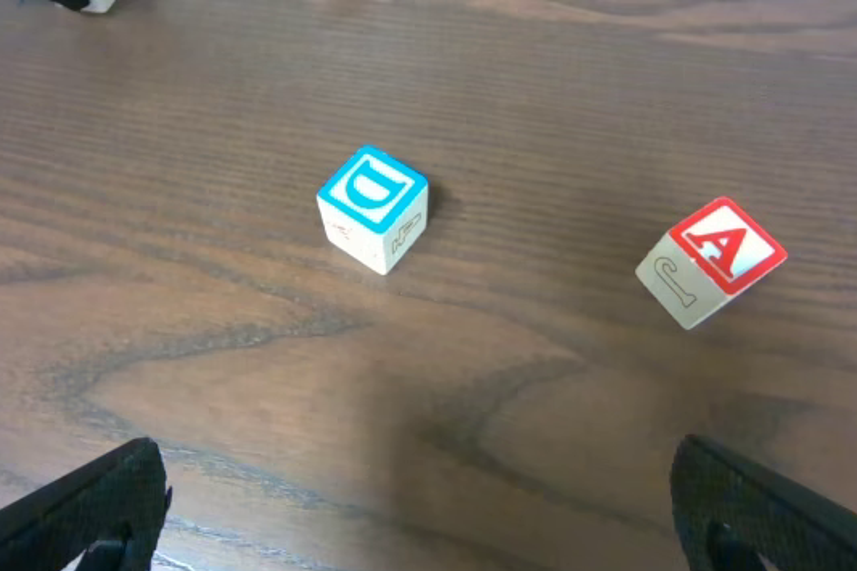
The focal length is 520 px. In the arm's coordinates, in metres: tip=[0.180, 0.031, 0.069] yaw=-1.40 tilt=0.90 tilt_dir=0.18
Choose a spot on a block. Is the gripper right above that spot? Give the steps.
Block: pixel (716, 251)
Where the gripper would land: (412, 511)
Gap right in the image ≈ 0.101 m
Gap up in the image ≈ 0.079 m
Image right, in the arm's axes = (cos(yaw), sin(yaw)) = (cos(-1.40), sin(-1.40)) = (0.170, -0.985)
Image up, in the arm's axes = (-sin(yaw), cos(yaw)) = (0.985, 0.170)
Move = gap right × image right + gap up × image up = 0.101 × (0.170, -0.985) + 0.079 × (0.985, 0.170) = (0.095, -0.086) m
Goal = tip + move = (0.180, 0.031) + (0.095, -0.086) = (0.275, -0.055) m
Distance to move = √(0.095² + (-0.086)²) = 0.128 m
Lined up (within 0.02 m)? 0.128 ≥ 0.02, so no
